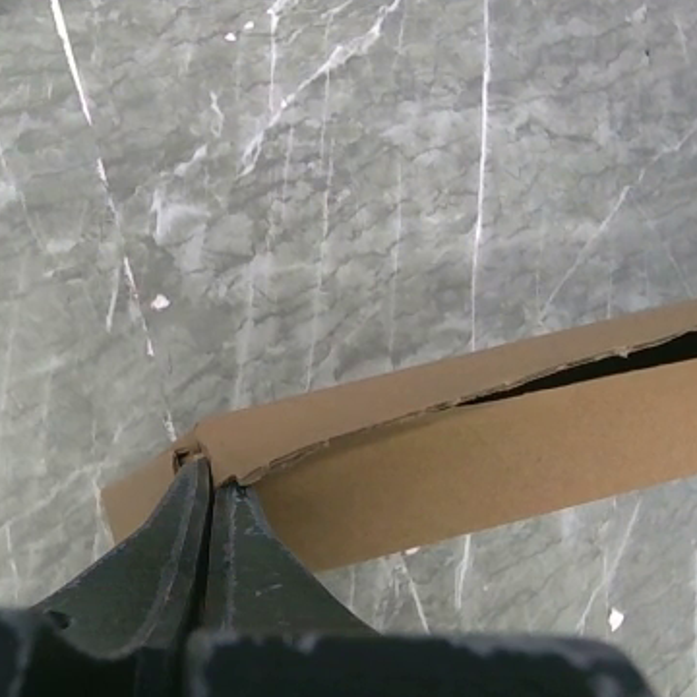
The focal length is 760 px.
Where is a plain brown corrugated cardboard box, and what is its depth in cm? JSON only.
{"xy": [434, 452], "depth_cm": 17.0}
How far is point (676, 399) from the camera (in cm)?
19.4
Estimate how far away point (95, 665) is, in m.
0.04
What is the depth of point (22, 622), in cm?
3.5
